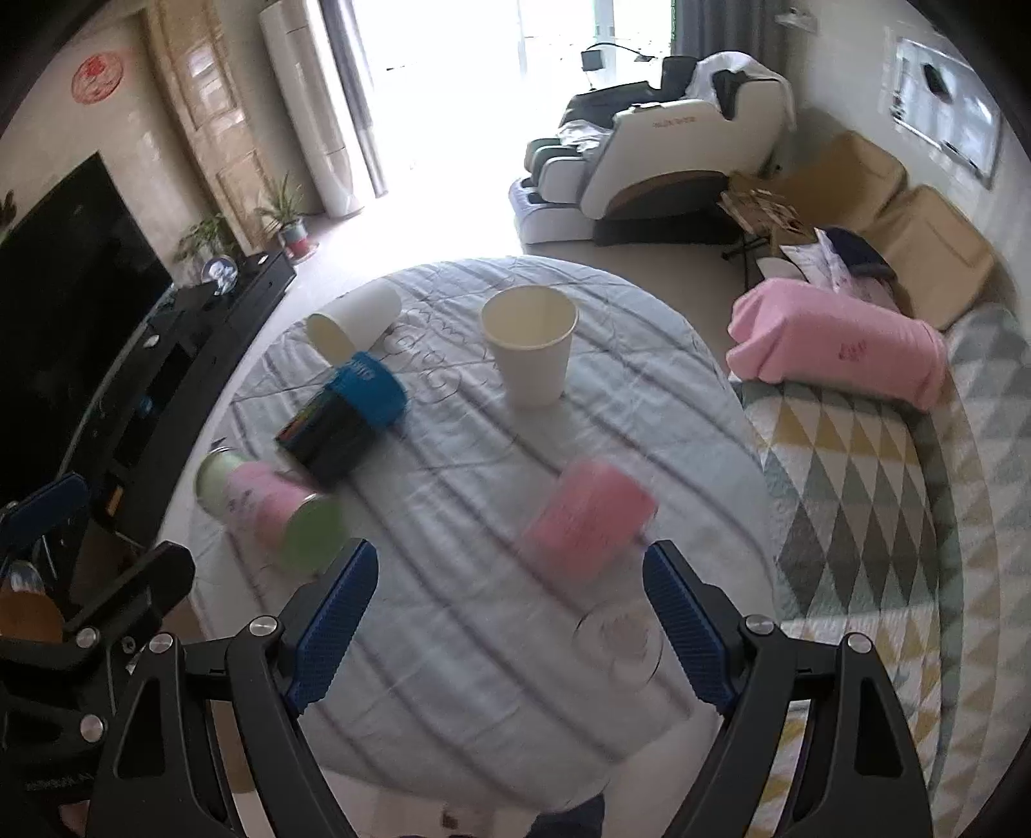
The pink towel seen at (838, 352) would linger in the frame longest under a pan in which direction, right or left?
Right.

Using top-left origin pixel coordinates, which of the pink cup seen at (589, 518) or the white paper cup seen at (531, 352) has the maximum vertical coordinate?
The pink cup.

